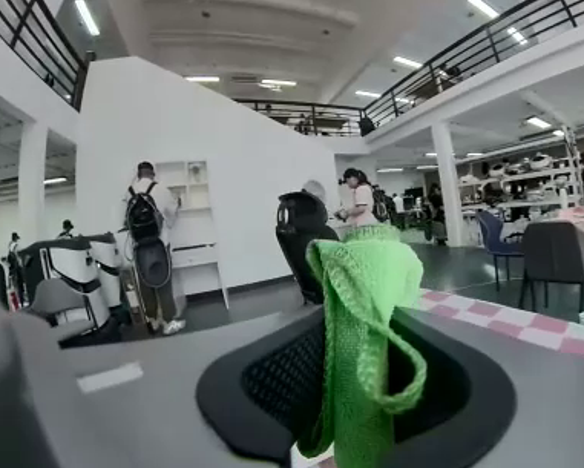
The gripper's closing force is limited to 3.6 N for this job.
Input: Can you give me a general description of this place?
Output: This looks like a large, bright indoor workspace with white walls, ceiling lights and an upper level behind black railings. A few people are standing around, some wearing backpacks, and there are chairs and shelves full of items. A grey tabletop fills much of the foreground.
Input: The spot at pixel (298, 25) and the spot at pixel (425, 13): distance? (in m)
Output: about 3.25m
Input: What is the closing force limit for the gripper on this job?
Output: 3.6 N
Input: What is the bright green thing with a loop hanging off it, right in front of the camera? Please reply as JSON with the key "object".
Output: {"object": "cloth"}
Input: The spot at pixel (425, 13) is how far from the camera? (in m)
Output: about 2.87m
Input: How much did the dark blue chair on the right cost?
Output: I can't tell its price from the photo.
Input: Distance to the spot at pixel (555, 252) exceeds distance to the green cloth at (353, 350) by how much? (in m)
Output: about 0.68m
